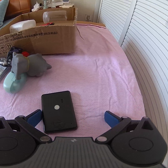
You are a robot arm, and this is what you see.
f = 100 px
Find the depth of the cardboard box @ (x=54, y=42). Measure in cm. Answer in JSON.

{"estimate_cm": 18.8}

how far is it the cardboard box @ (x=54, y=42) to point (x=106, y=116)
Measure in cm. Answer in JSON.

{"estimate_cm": 17.6}

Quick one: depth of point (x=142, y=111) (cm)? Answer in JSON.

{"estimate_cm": 16.1}

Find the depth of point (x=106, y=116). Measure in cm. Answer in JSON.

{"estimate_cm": 12.7}

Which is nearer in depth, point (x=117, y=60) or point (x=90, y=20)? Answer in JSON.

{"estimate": "point (x=117, y=60)"}

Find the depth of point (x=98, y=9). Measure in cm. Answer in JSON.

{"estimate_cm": 98.5}

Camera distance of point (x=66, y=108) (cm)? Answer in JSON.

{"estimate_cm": 14.2}

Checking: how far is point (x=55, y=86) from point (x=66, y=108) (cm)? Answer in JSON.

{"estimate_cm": 5.4}

